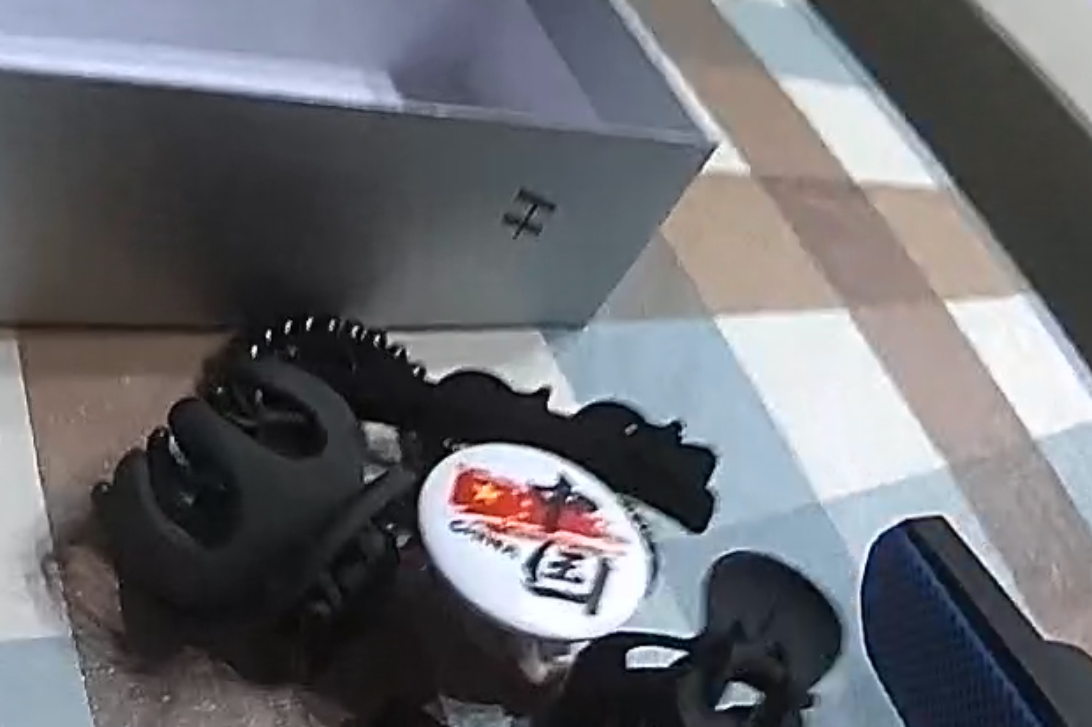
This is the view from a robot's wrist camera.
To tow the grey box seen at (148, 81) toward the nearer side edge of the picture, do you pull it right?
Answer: no
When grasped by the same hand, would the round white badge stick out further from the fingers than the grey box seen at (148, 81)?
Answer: no
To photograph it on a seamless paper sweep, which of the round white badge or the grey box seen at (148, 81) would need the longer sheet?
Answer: the grey box
